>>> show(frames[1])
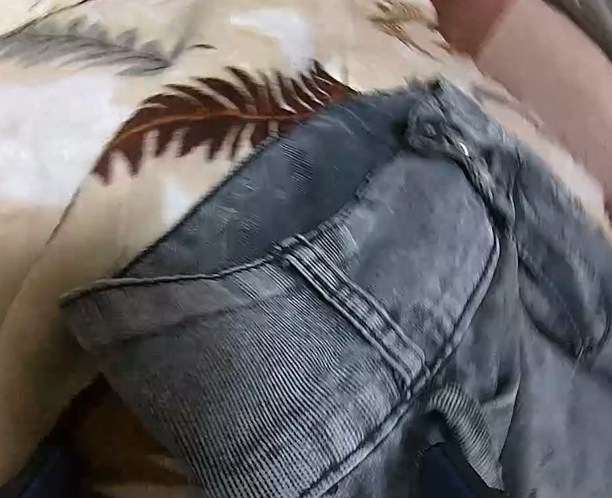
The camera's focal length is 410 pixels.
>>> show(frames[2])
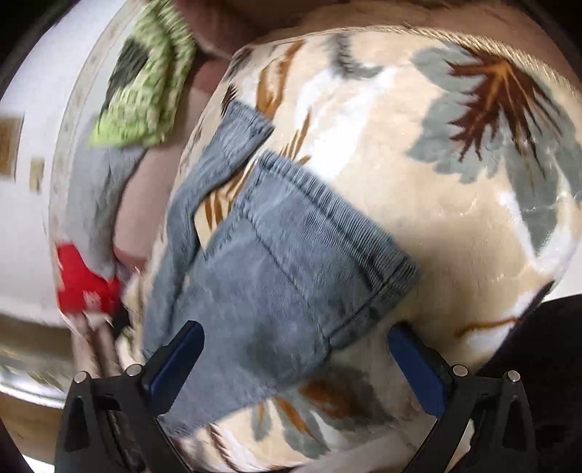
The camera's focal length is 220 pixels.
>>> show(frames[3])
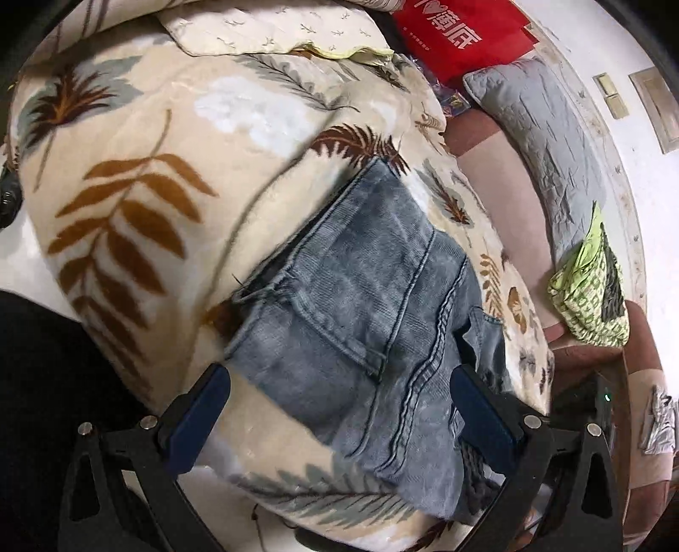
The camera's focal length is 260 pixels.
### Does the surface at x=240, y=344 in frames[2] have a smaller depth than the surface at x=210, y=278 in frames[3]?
no

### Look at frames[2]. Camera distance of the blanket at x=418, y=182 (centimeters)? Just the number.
9.9

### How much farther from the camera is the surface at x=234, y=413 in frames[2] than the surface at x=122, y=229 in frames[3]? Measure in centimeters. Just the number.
10.5

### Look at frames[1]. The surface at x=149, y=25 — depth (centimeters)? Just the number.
24.8

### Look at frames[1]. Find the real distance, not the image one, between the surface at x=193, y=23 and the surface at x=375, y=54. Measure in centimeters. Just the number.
16.2

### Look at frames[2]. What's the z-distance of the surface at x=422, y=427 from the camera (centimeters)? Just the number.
7.9

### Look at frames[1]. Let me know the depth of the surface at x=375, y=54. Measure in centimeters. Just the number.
34.1

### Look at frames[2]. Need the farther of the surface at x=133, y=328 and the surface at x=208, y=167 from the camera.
surface at x=133, y=328

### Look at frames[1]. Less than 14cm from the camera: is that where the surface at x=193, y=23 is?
no

